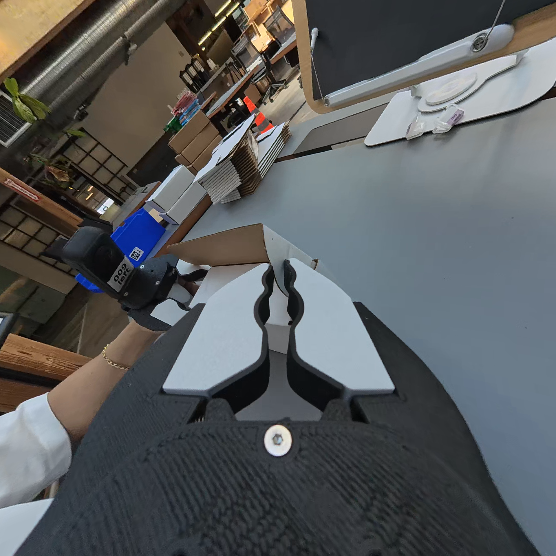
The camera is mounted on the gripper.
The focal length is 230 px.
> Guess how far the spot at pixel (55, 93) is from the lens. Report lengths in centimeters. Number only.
410.6
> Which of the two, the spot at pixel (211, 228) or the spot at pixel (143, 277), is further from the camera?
spot at pixel (211, 228)
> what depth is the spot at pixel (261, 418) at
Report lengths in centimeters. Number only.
24.4
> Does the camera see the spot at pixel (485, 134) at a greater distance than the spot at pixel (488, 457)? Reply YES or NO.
YES.
